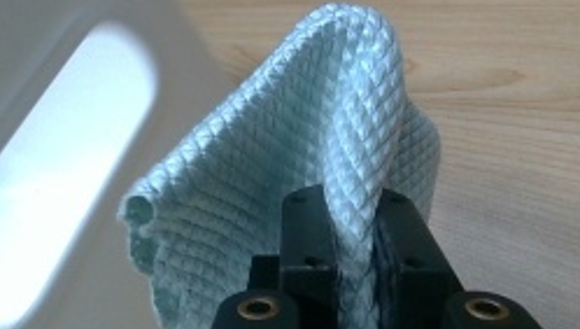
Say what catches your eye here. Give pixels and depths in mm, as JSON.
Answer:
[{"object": "pale blue-green cloth", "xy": [313, 162], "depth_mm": 113}]

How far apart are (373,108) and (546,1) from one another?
0.169 metres

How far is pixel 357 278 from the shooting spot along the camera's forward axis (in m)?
0.085

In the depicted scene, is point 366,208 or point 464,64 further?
point 464,64

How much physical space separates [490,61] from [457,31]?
0.097ft

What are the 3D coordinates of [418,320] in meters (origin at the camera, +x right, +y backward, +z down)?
(0.019, -0.074, 0.023)

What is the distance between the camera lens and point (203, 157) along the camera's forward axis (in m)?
0.096

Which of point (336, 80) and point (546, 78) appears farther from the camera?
point (546, 78)

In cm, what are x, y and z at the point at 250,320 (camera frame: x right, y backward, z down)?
(-0.5, -6.8, 2.2)

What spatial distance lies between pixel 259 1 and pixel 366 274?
12.08 inches

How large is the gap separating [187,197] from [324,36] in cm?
4.5

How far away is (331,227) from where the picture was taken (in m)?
0.091

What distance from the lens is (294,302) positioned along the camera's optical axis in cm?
7.3

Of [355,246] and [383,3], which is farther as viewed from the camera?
[383,3]

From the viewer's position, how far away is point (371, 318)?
0.081 meters

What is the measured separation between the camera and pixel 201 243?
9.9 centimetres

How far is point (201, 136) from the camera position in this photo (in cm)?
9.8

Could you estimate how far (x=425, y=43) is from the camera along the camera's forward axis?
9.77 inches
